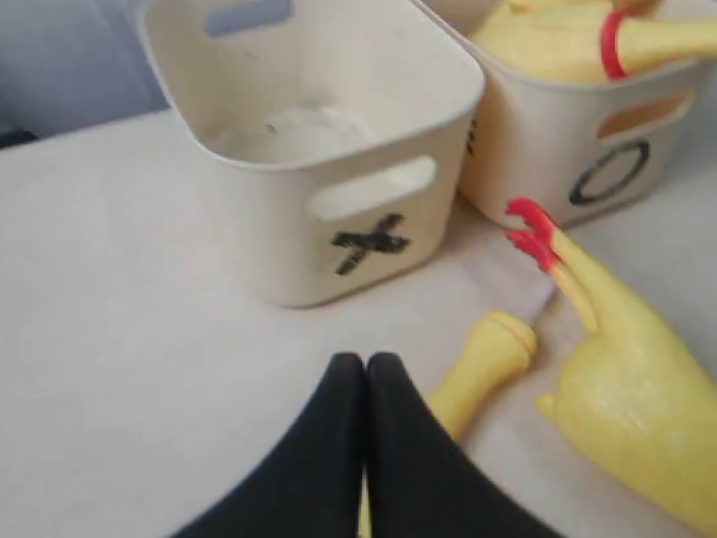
closer to camera (the spot at pixel (213, 57) vs the spot at pixel (476, 375)) ... spot at pixel (476, 375)
more remote of the spot at pixel (74, 480) and the spot at pixel (289, 158) ... spot at pixel (289, 158)
the spot at pixel (438, 390) distance to camera (inches) ... 14.0
distance camera to the spot at pixel (380, 303) (inches) ... 16.7
the spot at pixel (405, 313) depth value (inches) ... 16.4
